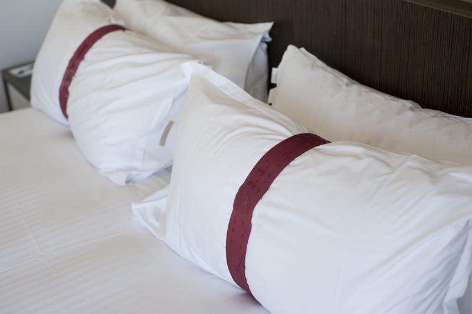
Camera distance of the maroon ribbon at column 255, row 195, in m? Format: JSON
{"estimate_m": 1.66}

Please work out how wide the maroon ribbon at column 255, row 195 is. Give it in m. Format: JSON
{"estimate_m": 0.05}

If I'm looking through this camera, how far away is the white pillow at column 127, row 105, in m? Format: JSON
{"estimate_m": 2.31}

